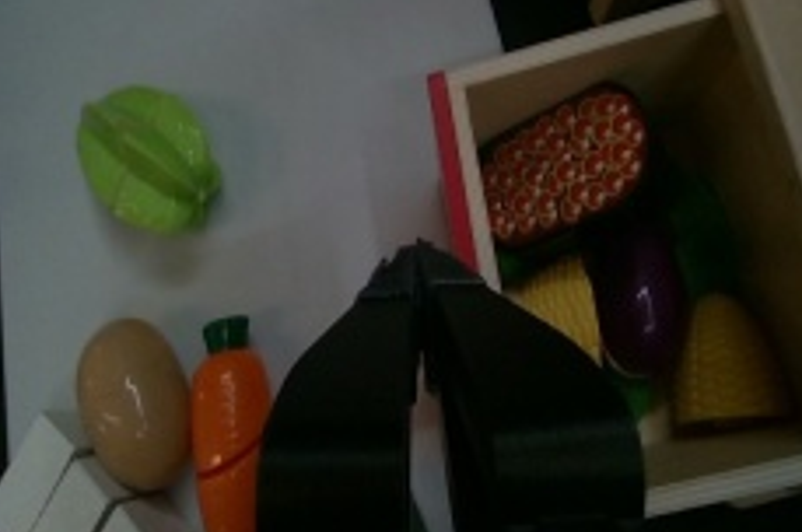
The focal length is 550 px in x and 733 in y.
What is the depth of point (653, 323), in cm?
21.1
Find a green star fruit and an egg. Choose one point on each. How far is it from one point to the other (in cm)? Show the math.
Green star fruit: pixel (148, 155), depth ≈ 24.5 cm
Egg: pixel (127, 400), depth ≈ 22.7 cm
Gap in the image plane ≈ 7.8 cm
Depth gap = 24.5 - 22.7 = 1.8 cm
Total distance = √(gap in the image plane² + depth gap²) = √(7.8² + 1.8²) = 8.0 cm
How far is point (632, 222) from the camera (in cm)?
21.1
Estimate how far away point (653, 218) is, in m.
0.218
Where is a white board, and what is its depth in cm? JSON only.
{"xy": [253, 5], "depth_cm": 30.4}
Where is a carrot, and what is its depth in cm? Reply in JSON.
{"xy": [232, 446], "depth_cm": 22.7}
